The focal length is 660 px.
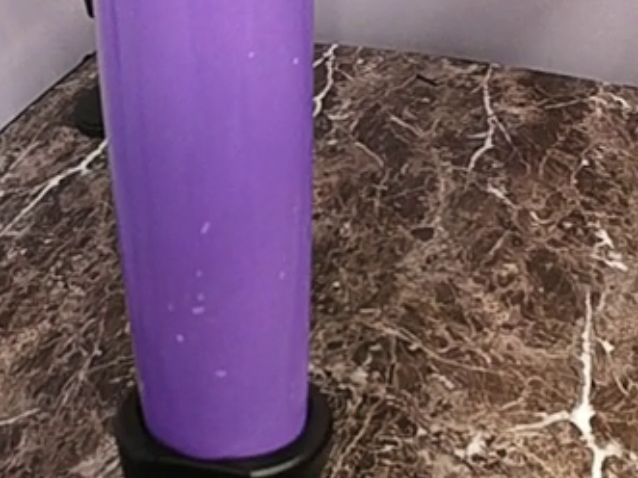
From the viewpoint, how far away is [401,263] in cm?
44.9

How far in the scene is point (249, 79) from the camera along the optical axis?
0.306 feet

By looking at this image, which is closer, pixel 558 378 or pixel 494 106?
pixel 558 378

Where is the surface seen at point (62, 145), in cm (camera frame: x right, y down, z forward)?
(-24.9, -9.5, 61.1)

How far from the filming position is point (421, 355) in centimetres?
38.9

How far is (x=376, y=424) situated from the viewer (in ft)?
1.162

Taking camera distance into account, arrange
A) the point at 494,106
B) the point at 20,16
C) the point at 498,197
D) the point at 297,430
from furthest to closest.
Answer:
the point at 20,16 > the point at 494,106 > the point at 498,197 > the point at 297,430

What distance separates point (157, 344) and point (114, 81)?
4.4 cm

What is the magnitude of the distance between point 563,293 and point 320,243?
17.2 centimetres

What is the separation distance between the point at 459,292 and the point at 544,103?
272mm

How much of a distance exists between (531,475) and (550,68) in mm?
535

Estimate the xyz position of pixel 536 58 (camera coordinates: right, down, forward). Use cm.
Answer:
(25.2, -21.0, 72.3)

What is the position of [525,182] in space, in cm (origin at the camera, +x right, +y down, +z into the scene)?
(16.4, -4.7, 51.1)

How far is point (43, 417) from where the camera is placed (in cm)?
37.0

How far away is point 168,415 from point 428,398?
27.5 centimetres

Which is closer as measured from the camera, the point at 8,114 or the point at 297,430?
the point at 297,430

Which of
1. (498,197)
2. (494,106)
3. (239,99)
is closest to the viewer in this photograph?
(239,99)

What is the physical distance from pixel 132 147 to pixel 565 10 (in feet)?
2.270

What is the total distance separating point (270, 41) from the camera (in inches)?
3.68

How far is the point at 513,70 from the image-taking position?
0.658 metres

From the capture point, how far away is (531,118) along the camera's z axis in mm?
582

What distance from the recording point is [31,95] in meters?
0.716

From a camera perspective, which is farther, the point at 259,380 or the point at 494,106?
the point at 494,106
